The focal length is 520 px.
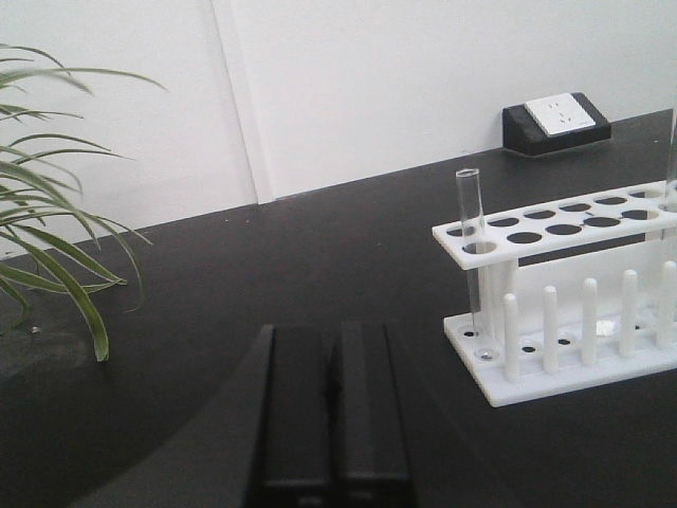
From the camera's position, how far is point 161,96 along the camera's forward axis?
776 millimetres

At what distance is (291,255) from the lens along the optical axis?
638mm

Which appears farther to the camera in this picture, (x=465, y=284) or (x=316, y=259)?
(x=316, y=259)

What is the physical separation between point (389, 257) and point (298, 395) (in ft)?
1.66

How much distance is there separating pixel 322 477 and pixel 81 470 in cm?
35.4

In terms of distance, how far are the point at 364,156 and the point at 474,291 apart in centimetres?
52.6

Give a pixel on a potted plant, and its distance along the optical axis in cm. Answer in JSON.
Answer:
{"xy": [53, 243], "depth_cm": 53.4}

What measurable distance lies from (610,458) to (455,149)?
678mm

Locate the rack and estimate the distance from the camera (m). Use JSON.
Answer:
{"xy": [571, 307], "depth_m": 0.391}

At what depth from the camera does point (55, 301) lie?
0.63 metres

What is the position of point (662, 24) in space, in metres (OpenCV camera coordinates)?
(0.592, -0.363, 0.922)

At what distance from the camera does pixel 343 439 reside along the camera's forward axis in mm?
79

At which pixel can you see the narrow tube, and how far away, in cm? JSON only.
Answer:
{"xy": [471, 203], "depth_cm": 35.6}

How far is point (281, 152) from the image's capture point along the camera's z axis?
0.85 meters

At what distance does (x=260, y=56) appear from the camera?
0.79 meters

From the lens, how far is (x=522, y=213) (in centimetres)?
40.7

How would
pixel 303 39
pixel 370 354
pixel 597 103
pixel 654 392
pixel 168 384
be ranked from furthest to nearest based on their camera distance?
pixel 597 103 → pixel 303 39 → pixel 168 384 → pixel 654 392 → pixel 370 354

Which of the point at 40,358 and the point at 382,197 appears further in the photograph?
the point at 382,197

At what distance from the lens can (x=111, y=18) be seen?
72.8cm

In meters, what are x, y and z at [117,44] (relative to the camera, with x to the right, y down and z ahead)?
(-0.295, -0.263, 0.741)
